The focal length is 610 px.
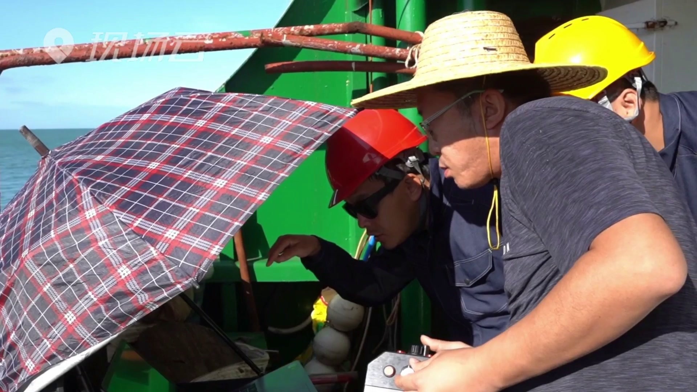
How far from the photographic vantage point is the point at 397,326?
11.1ft

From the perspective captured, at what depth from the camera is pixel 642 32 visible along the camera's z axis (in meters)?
3.38

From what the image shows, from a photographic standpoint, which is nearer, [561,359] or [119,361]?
[561,359]

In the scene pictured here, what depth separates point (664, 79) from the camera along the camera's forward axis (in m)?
3.37

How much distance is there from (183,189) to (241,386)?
1.07 meters

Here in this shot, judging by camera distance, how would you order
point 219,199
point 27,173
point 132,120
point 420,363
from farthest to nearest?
point 27,173 > point 132,120 > point 219,199 > point 420,363

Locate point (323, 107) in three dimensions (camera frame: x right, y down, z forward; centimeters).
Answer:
(-8, -29, 201)

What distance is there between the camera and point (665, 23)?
10.7ft

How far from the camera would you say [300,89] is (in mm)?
3684

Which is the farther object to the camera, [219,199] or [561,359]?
[219,199]

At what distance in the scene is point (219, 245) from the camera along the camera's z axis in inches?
63.5

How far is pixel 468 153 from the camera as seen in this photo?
166 cm

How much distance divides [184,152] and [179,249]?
0.40 m

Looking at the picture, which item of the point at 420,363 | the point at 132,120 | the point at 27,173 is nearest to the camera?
the point at 420,363

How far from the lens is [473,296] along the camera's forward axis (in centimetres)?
222

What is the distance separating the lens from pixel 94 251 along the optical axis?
170cm

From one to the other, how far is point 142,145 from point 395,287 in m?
1.20

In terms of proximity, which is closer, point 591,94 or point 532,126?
point 532,126

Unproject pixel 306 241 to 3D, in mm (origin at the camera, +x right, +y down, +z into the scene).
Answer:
(-173, 187, 2500)

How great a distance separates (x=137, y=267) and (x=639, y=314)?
3.98ft

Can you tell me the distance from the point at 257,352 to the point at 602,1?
3.06 metres

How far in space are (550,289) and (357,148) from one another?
137 centimetres

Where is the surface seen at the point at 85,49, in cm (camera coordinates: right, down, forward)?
(-116, -65, 270)
